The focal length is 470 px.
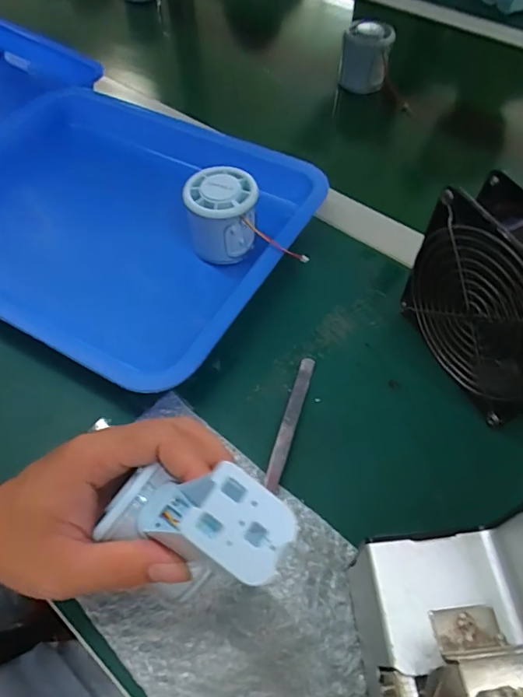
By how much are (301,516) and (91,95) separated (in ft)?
1.518

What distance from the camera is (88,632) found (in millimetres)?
249

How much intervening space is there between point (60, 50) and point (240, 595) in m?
0.627

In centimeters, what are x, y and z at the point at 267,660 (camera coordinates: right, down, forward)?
(0.3, 16.0, 23.8)

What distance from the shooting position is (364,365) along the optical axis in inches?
13.45

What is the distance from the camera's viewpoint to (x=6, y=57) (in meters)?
0.606

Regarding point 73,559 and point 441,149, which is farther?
point 441,149

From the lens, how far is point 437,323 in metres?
0.329

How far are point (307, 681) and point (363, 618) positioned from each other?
41mm

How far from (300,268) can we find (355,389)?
103 mm

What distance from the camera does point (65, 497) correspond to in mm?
219

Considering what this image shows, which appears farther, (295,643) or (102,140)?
(102,140)

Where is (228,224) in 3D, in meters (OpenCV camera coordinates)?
(-0.025, -0.094, 0.352)

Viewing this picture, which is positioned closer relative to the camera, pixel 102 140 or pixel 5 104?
pixel 102 140

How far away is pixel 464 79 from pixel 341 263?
0.979m

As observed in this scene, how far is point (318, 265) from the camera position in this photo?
1.209 ft

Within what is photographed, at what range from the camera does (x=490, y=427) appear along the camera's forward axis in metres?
0.309

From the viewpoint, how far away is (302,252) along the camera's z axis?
0.366 meters

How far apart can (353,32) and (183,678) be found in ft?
1.972

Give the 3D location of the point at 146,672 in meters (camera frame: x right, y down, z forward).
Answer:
(-0.058, 0.163, 0.235)

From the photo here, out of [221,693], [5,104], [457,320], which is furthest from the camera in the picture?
[5,104]

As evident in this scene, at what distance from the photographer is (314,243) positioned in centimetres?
37.6

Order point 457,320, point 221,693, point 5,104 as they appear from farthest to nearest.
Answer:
1. point 5,104
2. point 457,320
3. point 221,693
